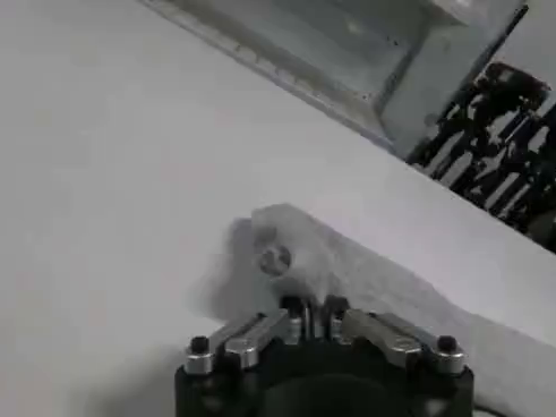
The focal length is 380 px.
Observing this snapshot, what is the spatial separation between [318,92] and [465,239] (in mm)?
651

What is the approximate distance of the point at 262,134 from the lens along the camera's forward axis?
1.330ft

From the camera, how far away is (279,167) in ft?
1.20

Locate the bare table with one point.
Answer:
(62, 171)

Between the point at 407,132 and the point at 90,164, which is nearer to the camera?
the point at 90,164

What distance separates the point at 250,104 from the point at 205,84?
0.192 feet

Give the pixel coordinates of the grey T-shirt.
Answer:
(401,289)

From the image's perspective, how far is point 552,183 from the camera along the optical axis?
1354mm

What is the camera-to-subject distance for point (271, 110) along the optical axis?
48.0 centimetres

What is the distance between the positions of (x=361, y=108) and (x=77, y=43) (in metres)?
0.93

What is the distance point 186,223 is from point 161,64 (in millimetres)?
239

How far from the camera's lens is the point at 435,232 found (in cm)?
45.1

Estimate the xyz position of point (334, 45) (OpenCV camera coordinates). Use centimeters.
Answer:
(19.0, -54.4, 125.0)

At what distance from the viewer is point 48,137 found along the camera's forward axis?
0.771ft

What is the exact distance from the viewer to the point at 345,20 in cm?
120.8

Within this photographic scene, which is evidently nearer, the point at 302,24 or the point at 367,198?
the point at 367,198

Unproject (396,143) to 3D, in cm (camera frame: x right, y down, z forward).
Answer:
(31.7, -17.3, 98.8)

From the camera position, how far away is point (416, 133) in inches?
36.16

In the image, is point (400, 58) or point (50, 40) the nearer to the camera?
point (50, 40)
